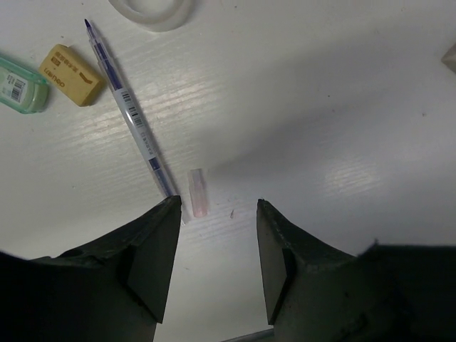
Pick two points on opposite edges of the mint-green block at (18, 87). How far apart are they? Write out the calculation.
Actual size: about 2.6 cm
Endpoints: (10, 107), (27, 69)
Size in pixels = sqrt((27 - 10)^2 + (107 - 69)^2) = 42 px
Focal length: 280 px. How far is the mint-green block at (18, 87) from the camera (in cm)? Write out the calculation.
Distance = focal length * actual size / size in pixels = 280 * 2.6 / 42 = 17.3 cm
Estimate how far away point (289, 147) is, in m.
0.192
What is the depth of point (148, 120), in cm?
18.8
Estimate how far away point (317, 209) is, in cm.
20.3
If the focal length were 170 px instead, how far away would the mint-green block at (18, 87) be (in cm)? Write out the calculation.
Distance = focal length * actual size / size in pixels = 170 * 2.6 / 42 = 10.5 cm
